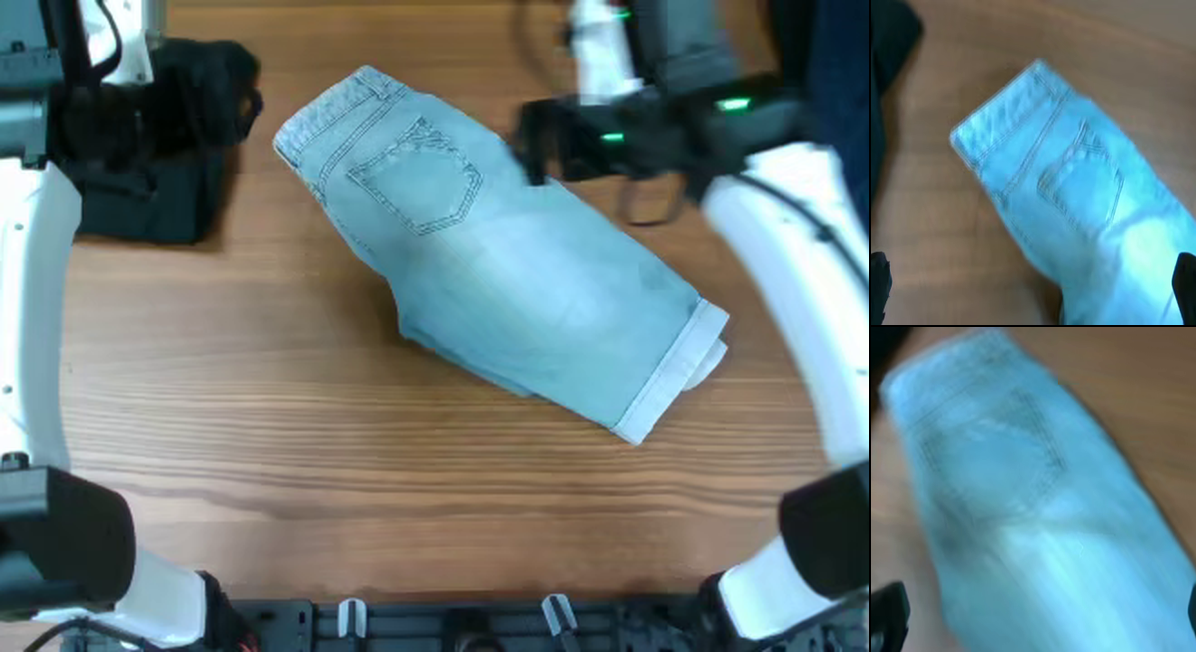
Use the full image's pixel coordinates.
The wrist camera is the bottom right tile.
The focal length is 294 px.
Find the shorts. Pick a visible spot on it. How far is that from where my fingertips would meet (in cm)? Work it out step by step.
Where the fingertips would meet: pixel (1054, 595), depth ≈ 9.5 cm
Shorts: pixel (1031, 508), depth ≈ 29.9 cm
Ahead = object depth − fingertip depth = 29.9 − 9.5 = 20.4 cm
Right of the fingertips ≈ -2.4 cm
Down from the fingertips ≈ -1.5 cm
Total distance = √(ahead² + right² + down²) = √(20.4² + (-2.4)² + (-1.5)²) = 20.6 cm
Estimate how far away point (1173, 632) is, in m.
0.27
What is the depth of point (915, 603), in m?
0.35
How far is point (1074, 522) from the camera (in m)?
0.29
